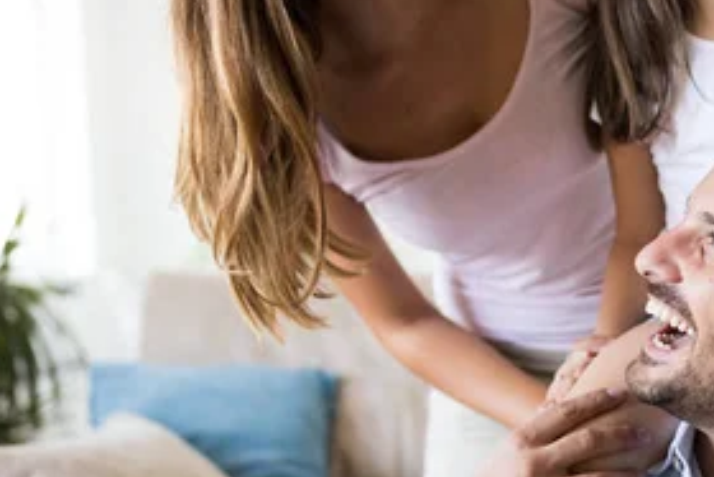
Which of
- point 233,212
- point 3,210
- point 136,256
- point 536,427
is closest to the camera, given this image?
point 536,427

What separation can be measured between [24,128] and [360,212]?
14.2 ft

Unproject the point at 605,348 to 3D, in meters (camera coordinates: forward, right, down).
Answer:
(1.23, 0.24, 0.11)

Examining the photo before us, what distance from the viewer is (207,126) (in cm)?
134

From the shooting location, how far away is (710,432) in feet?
3.82

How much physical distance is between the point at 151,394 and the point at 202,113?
1341mm

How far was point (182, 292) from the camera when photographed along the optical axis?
284 centimetres

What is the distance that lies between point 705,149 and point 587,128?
16 cm

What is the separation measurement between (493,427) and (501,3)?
0.49 meters

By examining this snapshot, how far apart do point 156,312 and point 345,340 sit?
42 centimetres

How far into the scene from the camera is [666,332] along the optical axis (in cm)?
114

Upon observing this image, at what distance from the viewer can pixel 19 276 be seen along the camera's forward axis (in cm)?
481

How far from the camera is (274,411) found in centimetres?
256

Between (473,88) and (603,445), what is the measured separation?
48cm

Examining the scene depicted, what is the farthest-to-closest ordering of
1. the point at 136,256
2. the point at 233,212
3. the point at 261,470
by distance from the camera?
1. the point at 136,256
2. the point at 261,470
3. the point at 233,212

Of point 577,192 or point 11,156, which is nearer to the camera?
point 577,192

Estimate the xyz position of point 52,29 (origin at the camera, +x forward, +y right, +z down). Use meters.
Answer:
(6.03, -1.44, -0.99)

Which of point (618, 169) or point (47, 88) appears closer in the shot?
point (618, 169)

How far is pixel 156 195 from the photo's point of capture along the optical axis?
667cm

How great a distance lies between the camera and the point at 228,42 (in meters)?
1.29

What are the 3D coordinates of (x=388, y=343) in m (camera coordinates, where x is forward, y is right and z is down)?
(1.60, 0.04, 0.13)

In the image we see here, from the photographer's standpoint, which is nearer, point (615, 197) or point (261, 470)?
point (615, 197)

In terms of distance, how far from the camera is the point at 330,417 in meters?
2.68
